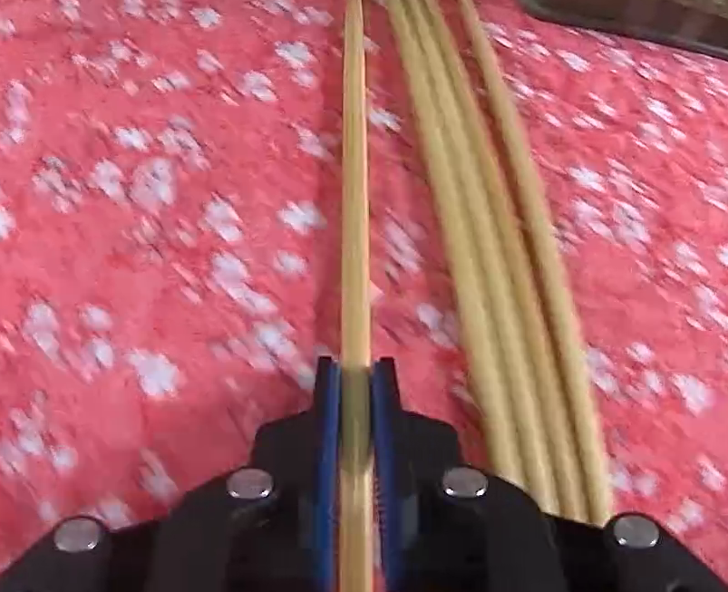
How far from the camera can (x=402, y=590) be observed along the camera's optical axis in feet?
0.235

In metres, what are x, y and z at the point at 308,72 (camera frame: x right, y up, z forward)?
(-0.018, 0.074, 0.174)

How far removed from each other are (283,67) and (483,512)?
152 mm

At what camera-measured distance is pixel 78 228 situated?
13.9 cm

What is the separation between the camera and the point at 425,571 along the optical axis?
2.78 inches

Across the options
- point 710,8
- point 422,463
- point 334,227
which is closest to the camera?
point 422,463

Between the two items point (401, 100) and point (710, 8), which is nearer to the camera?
point (401, 100)

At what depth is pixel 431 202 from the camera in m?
0.157

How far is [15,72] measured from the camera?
0.160 meters

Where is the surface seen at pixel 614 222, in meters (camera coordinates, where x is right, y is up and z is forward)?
(0.079, 0.022, 0.162)

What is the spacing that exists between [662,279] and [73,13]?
0.233 m

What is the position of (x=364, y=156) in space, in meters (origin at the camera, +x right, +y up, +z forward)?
(0.000, 0.040, 0.157)

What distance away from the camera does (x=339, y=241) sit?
0.148 metres

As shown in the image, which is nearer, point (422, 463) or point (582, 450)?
point (422, 463)

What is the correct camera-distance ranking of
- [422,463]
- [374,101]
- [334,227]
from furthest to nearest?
1. [374,101]
2. [334,227]
3. [422,463]

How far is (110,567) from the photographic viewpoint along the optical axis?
6.6cm

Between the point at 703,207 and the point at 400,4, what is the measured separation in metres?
0.136

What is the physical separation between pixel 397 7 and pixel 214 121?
0.085 meters

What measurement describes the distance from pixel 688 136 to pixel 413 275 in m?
0.134

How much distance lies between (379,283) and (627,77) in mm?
144

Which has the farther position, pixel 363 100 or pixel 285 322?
pixel 363 100

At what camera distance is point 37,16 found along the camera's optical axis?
6.84 inches

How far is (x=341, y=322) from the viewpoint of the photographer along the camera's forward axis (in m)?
0.137
